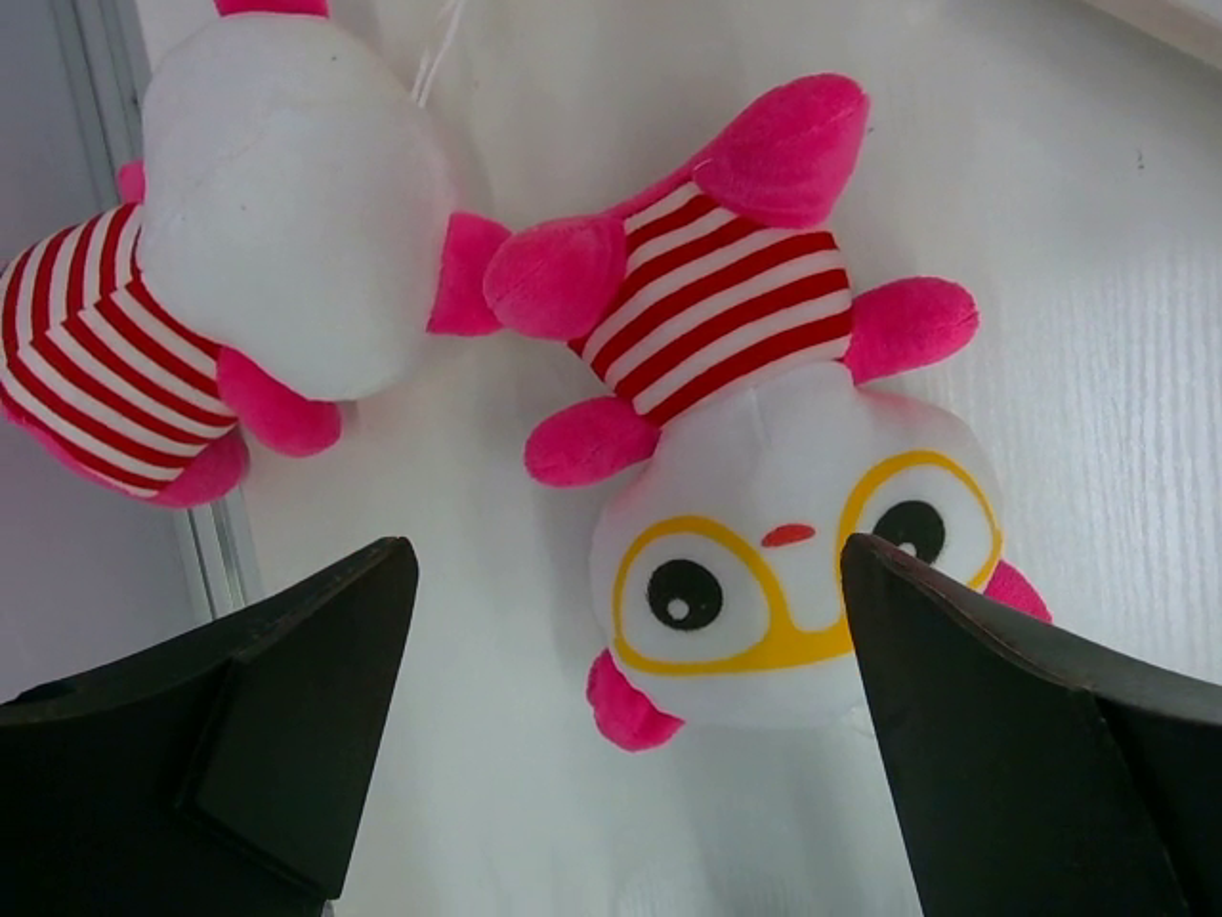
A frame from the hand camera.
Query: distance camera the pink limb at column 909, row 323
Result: It's about 203 mm away.
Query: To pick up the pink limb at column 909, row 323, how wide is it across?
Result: 34 mm or so.
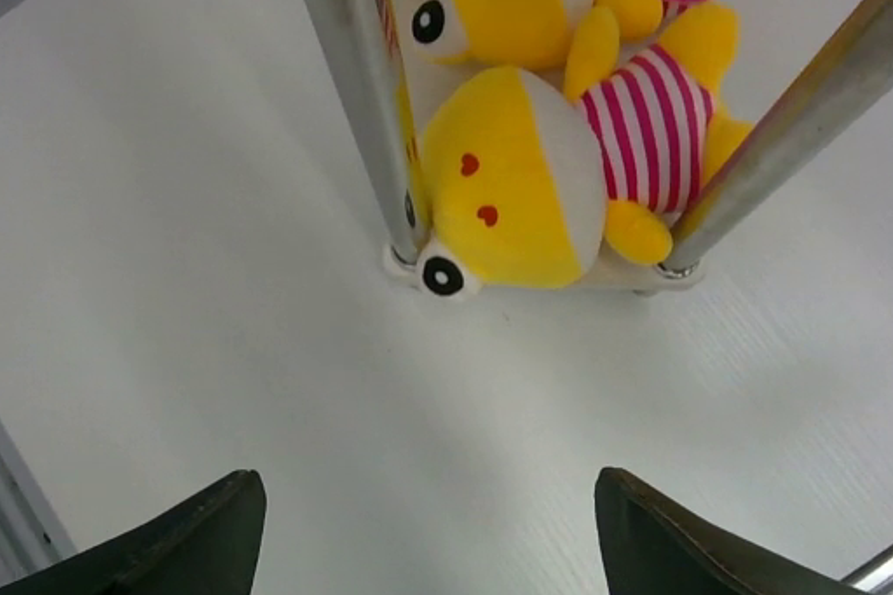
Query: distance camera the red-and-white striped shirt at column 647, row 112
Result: It's about 349 mm away.
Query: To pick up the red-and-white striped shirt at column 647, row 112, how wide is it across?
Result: 60 mm or so.
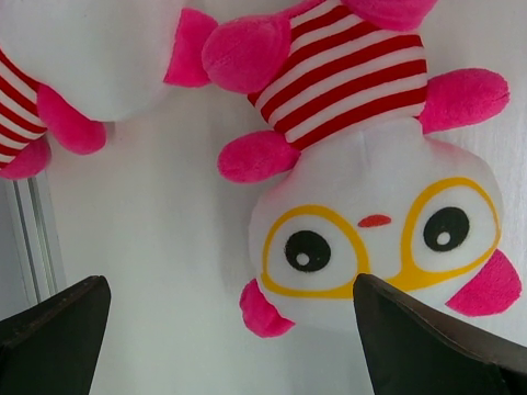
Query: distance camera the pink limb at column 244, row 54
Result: It's about 186 mm away.
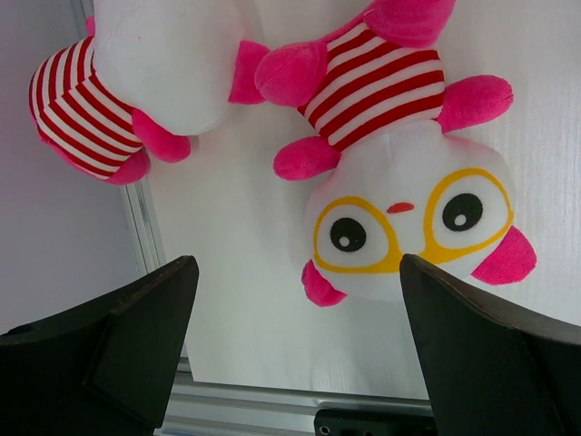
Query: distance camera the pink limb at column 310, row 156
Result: It's about 208 mm away.
